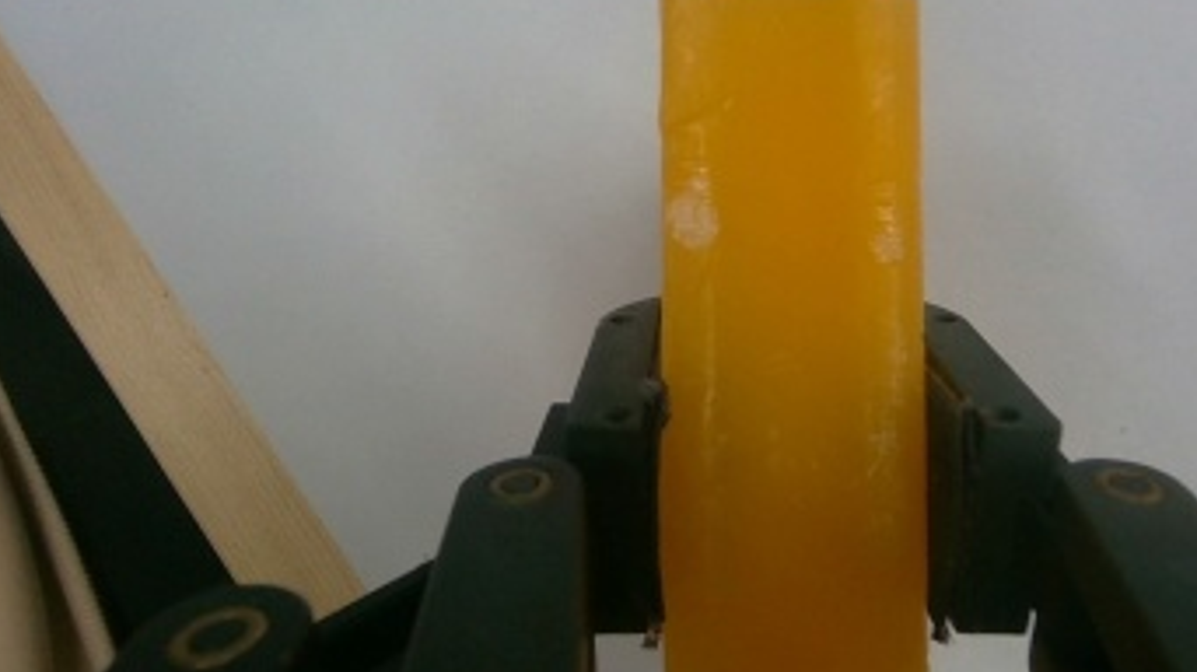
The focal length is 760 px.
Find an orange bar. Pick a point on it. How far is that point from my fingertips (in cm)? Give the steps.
Where the fingertips would meet: pixel (772, 376), depth ≈ 11.2 cm
Orange bar: pixel (792, 344), depth ≈ 8.2 cm
Ahead = object depth - fingertip depth = 8.2 - 11.2 = -3.0 cm
Right of the fingertips ≈ 0.0 cm
Down from the fingertips ≈ -0.6 cm
Distance = √(ahead² + right² + down²) = √((-3.0)² + 0.0² + (-0.6)²) = 3.1 cm
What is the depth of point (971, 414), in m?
0.077
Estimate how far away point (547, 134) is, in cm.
17.7
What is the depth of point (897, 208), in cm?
8.2
